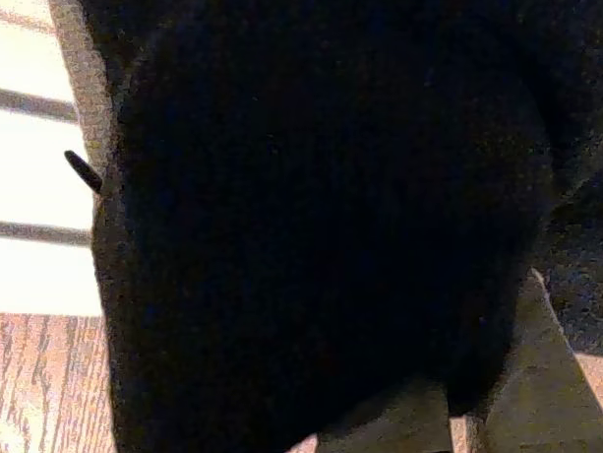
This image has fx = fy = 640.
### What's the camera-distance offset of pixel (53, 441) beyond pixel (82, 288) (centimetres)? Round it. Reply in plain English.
Looks like 13 centimetres.

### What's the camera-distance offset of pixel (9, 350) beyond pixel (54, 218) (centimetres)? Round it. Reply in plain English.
Looks like 12 centimetres.

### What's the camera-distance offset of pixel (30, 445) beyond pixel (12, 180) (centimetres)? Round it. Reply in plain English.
Looks like 15 centimetres.

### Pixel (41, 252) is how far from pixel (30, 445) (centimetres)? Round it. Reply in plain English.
18 centimetres

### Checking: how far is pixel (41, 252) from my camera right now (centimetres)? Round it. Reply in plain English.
The depth is 23 centimetres.

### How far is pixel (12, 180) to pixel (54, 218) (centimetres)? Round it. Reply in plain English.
Around 2 centimetres.

